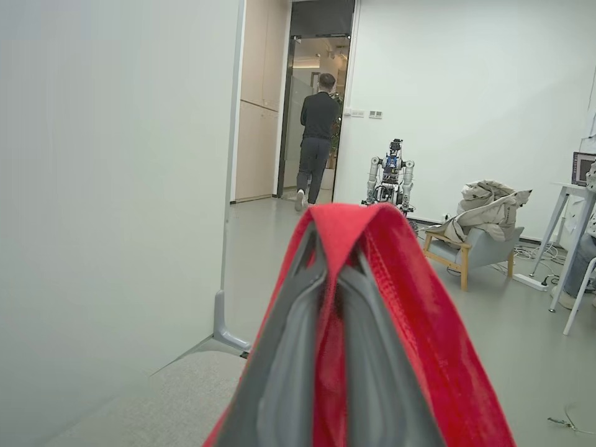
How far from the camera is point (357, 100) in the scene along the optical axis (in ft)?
12.452

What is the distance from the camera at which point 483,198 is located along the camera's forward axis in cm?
225.0

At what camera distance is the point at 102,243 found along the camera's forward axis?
0.722m

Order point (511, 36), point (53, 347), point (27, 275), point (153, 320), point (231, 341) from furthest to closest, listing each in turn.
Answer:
point (511, 36) → point (231, 341) → point (153, 320) → point (53, 347) → point (27, 275)

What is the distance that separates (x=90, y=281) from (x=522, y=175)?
12.930ft

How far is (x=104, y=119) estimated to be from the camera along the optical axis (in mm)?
669

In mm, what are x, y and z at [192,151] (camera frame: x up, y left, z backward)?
(214, 308, -901)

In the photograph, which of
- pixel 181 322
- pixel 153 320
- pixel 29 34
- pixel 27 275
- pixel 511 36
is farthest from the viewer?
pixel 511 36

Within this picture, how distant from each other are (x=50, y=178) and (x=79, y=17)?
0.319 meters

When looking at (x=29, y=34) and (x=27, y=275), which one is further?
(x=27, y=275)

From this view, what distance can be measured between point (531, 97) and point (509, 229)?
186.9cm

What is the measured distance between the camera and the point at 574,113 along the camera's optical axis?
2.856 meters

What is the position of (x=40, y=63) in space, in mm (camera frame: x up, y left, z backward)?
(291, 468, -545)

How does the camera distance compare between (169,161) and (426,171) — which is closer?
(169,161)

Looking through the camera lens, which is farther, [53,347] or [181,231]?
[181,231]

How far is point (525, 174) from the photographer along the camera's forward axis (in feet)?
10.388

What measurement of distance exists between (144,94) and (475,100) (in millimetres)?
3605

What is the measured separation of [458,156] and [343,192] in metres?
1.472

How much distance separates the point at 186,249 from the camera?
96.1 cm

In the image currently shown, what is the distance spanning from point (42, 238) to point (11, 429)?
398mm

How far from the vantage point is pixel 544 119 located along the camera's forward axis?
298.7 centimetres

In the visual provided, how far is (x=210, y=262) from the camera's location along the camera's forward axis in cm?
107.4

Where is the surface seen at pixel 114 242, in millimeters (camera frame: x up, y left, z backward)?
(-45, 440, -750)
